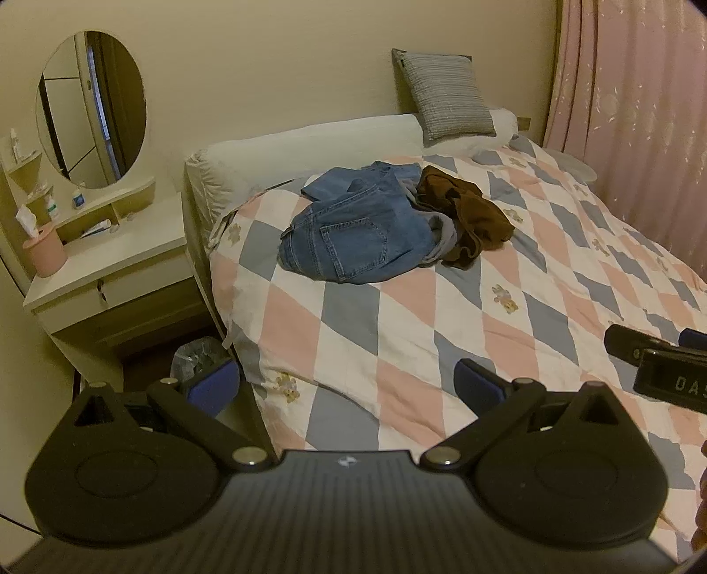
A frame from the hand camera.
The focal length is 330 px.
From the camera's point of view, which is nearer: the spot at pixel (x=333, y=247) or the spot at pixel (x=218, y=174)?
Looking at the spot at pixel (x=333, y=247) and the spot at pixel (x=218, y=174), the camera sits closer to the spot at pixel (x=333, y=247).
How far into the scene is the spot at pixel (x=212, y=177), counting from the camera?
The camera is separated from the spot at pixel (x=212, y=177) by 92.3 centimeters.
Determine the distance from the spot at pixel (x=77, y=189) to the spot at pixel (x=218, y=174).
The real-world distance between the spot at pixel (x=77, y=189) and the spot at pixel (x=218, y=174) is approximately 50.2 centimeters.
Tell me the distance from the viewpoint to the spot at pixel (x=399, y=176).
The range from the camera to the spot at pixel (x=399, y=176) is 93.0 centimeters.
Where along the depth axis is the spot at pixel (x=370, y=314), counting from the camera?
The distance between the lens and the spot at pixel (x=370, y=314) is 66.2 centimeters.
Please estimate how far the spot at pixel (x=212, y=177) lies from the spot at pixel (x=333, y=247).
The actual distance between the spot at pixel (x=212, y=177) and the spot at pixel (x=333, y=247) is close to 51.7 centimeters.
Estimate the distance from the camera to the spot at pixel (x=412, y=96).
The picture puts the spot at pixel (x=412, y=96) at a depth of 112.5 centimeters.
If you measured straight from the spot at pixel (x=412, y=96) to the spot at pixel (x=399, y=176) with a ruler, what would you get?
Measured point to point, the spot at pixel (x=412, y=96) and the spot at pixel (x=399, y=176) are 46.8 centimeters apart.
